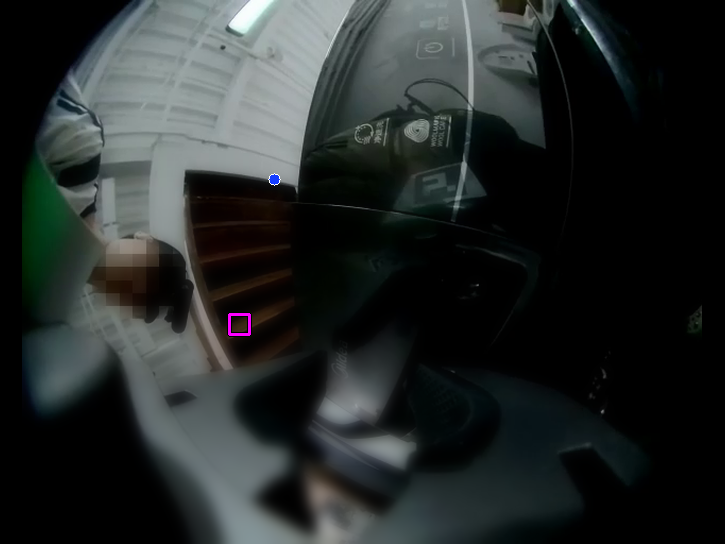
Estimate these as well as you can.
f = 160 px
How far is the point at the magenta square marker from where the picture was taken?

1.04 metres

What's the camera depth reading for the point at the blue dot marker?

1.52 metres

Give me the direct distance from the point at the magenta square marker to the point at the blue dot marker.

1.55 metres

